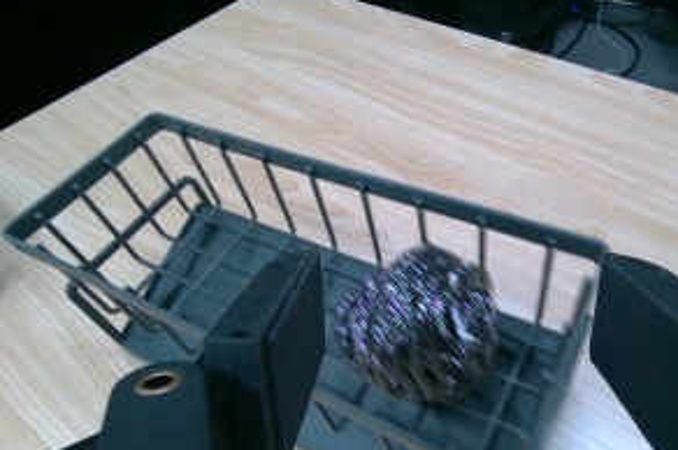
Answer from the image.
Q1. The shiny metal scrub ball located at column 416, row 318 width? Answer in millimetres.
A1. Approximately 56 millimetres.

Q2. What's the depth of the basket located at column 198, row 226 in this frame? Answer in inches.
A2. It's 11.2 inches away.

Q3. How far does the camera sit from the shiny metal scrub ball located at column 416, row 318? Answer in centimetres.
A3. Looks like 17.3 centimetres.

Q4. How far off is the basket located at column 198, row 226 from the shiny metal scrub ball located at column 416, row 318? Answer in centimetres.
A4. Around 17.1 centimetres.

